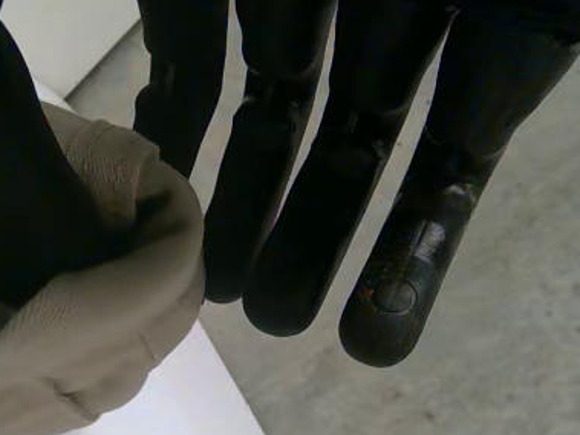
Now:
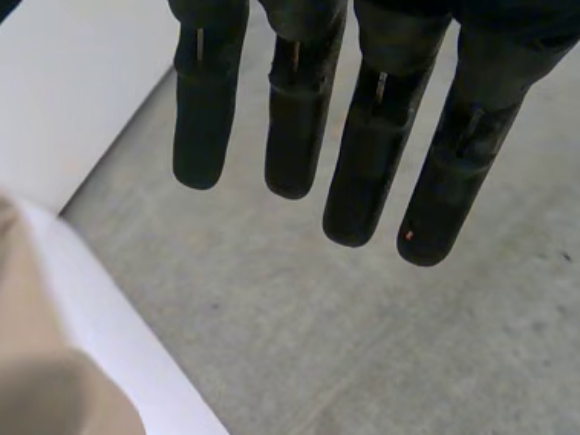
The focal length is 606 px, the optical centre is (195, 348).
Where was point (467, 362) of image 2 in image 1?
[493, 316]
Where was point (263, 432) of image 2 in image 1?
[258, 363]
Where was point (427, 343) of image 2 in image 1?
[452, 291]
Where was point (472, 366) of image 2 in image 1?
[497, 322]
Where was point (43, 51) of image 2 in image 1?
out of view
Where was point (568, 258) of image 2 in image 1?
out of view
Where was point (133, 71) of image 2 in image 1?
out of view
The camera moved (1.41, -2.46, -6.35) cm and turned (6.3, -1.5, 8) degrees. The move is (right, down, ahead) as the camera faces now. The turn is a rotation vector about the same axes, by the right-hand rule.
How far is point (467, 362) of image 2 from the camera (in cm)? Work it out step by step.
In image 1: (493, 316)
Lens distortion: small
Corrected for the turn = (493, 316) rotated by (-6.3, 1.5, -8) degrees = (509, 340)
Parallax in x = 509 − 467 = 42 px
Pixels from centre = 509 − 195 = 314 px
Depth = (focal length × move right − pixels from centre × move ahead) / parallax = (606 × 1.41 − 314 × (-6.35)) / 42 = (854.46 − (-1993.9)) / 42 = 2848.36 / 42 = 67.8 cm
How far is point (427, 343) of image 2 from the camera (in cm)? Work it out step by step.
In image 1: (452, 291)
Lens distortion: small
Corrected for the turn = (452, 291) rotated by (-6.3, 1.5, -8) degrees = (463, 321)
Parallax in x = 463 − 427 = 36 px
Pixels from centre = 463 − 195 = 268 px
Depth = (focal length × move right − pixels from centre × move ahead) / parallax = (606 × 1.41 − 268 × (-6.35)) / 36 = (854.46 − (-1701.8)) / 36 = 2556.26 / 36 = 71.0 cm
